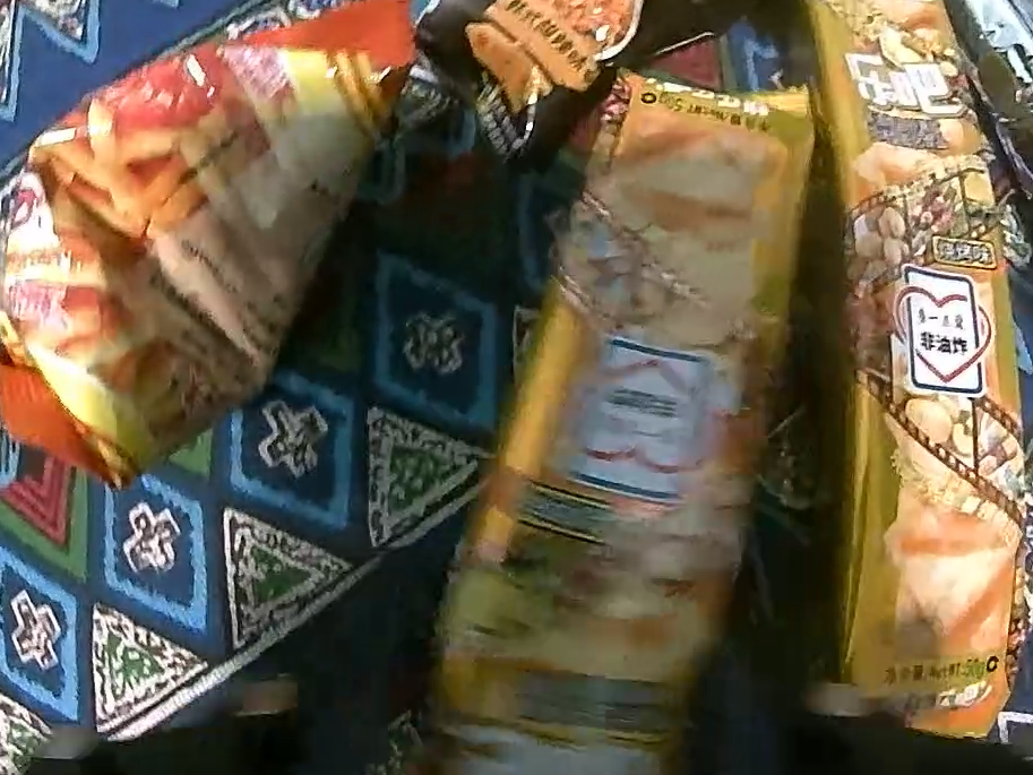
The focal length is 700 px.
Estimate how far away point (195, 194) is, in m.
0.088
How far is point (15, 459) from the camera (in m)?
0.117
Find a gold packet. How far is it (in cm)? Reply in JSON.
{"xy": [585, 611], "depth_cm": 9.8}
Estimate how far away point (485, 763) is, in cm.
9.1
